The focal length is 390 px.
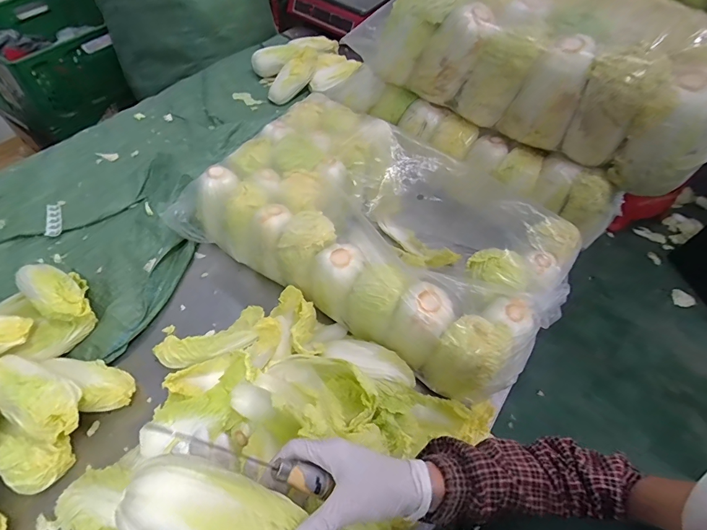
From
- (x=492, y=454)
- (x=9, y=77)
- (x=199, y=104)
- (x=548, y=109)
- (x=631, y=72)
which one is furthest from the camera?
(x=9, y=77)

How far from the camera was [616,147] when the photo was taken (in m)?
0.66

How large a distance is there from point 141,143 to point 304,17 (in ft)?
2.38

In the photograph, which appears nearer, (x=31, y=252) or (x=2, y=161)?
(x=31, y=252)

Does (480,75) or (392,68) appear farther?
(392,68)

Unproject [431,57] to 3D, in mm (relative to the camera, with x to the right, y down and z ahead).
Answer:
(142, -378, 713)

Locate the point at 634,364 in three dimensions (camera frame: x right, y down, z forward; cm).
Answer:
(119.2, 42.5, 166.0)

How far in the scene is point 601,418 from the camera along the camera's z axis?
141.0 cm

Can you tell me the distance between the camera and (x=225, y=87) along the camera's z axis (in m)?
1.09

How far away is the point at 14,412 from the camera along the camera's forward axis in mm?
502

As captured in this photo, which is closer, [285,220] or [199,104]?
[285,220]

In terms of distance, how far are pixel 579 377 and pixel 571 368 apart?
46 mm

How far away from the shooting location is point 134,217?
78.3 cm

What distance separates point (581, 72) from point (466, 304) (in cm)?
40.9

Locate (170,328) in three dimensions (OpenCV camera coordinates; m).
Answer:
(-0.315, 0.109, 0.673)

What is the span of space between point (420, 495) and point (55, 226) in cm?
81.6

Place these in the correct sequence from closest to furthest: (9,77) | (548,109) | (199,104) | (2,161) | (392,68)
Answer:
(548,109) < (392,68) < (199,104) < (9,77) < (2,161)

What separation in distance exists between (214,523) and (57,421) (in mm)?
354

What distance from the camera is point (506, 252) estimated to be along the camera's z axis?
60.8 centimetres

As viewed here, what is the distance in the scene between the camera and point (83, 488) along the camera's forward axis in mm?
489

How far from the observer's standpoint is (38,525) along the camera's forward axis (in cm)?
50.6

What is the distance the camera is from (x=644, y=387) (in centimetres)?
159.4

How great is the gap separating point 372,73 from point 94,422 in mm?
812
